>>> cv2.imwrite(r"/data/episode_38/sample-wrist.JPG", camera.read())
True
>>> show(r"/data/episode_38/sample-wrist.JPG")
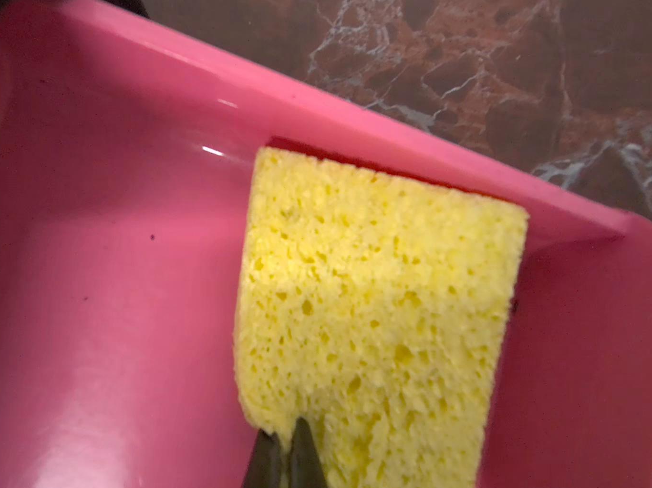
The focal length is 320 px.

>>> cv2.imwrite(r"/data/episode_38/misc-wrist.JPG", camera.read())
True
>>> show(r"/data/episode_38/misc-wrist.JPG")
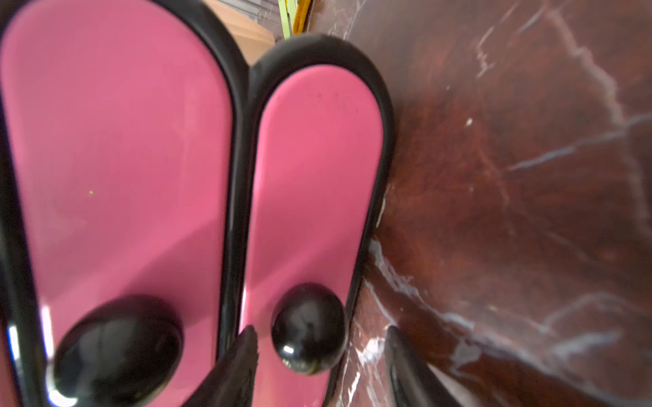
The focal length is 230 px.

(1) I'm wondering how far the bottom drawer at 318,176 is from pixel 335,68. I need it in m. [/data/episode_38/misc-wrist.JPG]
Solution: From pixel 335,68 to the bottom drawer at 318,176 it is 0.034 m.
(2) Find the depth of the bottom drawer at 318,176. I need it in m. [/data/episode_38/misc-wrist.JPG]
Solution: The distance from the camera to the bottom drawer at 318,176 is 0.084 m.
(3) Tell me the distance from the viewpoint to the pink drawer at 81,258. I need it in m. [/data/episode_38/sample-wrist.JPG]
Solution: The depth of the pink drawer at 81,258 is 0.083 m.
